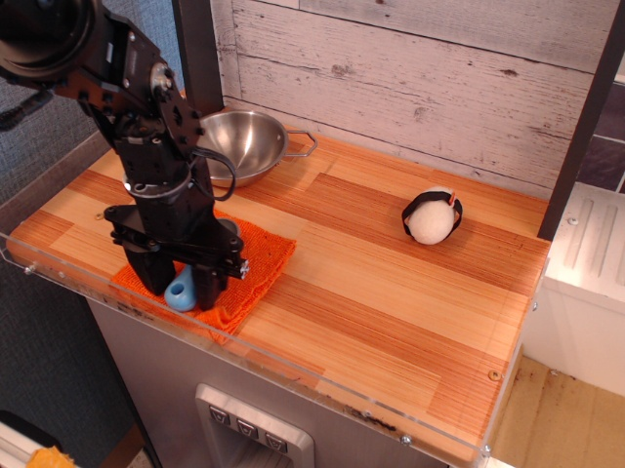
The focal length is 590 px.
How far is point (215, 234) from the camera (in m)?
0.380
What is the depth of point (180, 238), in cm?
37.3
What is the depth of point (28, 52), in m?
0.227
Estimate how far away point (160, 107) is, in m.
0.306
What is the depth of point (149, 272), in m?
0.412
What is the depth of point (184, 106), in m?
0.333
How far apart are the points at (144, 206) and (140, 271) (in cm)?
6.7
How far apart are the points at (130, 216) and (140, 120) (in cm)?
8.4
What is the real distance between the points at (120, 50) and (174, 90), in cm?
4.6
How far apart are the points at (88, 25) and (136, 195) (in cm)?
12.8
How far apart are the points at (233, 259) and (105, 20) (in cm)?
16.6
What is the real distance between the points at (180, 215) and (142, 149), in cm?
5.3
